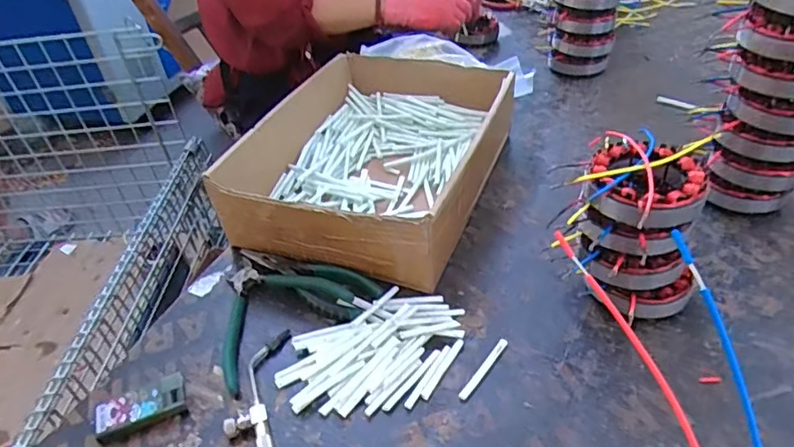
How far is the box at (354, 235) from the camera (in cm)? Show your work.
Edge pixels: (205, 172), (492, 172)
Actual span ≈ 33.1 cm
Apparent span = 492 - 205 = 287 px
Focal length ≈ 540 px
Depth = focal length × actual span / apparent span = 540 × 33.1 / 287 = 62.3 cm
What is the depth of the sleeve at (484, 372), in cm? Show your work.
Edge pixels: (506, 340), (460, 400)
Actual span ≈ 6.1 cm
Apparent span = √((506 - 460)² + (400 - 340)²) = 76 px
Depth = focal length × actual span / apparent span = 540 × 6.1 / 76 = 43.3 cm
